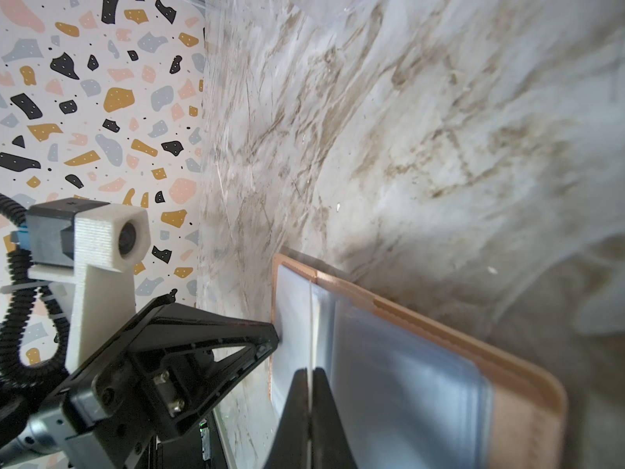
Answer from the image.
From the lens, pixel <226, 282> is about 343 millimeters away.
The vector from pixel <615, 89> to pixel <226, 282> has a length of 348 millimeters.
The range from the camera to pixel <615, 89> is 55 millimeters.
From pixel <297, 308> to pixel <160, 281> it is 588 millimeters.
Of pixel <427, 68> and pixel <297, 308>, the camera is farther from pixel <297, 308>.
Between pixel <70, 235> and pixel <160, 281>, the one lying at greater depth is pixel <160, 281>.
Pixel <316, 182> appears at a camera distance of 157 millimeters.
